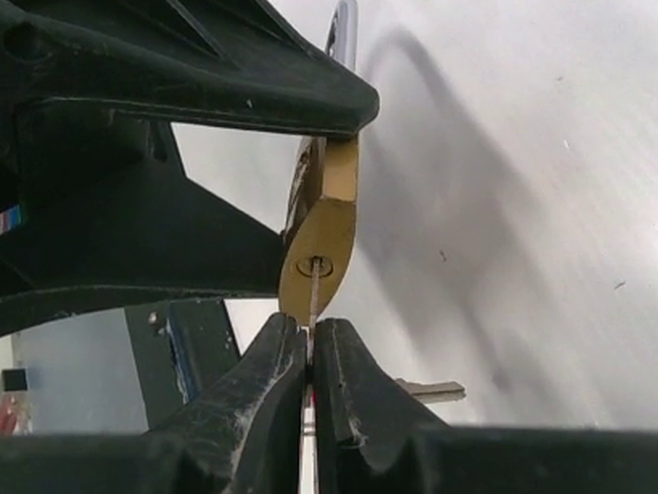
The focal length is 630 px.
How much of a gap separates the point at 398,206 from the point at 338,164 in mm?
82

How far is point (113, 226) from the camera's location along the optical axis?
0.191m

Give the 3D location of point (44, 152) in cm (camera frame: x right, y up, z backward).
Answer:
(-7.9, 2.6, -17.4)

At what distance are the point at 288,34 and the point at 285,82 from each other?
2.0 centimetres

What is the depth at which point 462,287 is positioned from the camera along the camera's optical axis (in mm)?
205

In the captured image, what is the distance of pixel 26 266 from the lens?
17.3cm

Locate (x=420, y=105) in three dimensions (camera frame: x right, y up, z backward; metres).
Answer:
(0.033, 0.050, -0.223)

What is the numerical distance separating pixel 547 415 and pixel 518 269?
0.140ft

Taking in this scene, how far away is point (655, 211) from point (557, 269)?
0.031 m

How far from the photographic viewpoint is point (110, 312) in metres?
0.501

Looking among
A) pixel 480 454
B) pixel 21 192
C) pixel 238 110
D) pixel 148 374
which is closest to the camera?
pixel 480 454

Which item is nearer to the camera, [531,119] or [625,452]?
[625,452]

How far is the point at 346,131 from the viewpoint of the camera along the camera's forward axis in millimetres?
152

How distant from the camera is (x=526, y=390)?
184mm

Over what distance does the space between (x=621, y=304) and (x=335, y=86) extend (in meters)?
0.092

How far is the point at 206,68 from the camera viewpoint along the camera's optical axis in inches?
5.55

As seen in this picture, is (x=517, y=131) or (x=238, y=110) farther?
(x=517, y=131)

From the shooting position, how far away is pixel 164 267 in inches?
7.28

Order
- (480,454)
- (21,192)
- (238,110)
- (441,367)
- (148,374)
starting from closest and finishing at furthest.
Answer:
(480,454)
(238,110)
(21,192)
(441,367)
(148,374)

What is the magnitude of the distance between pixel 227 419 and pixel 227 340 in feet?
0.872

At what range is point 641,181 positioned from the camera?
15.8 cm

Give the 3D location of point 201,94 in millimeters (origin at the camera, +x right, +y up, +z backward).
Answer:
(-28, 33, -137)

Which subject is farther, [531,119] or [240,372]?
[531,119]
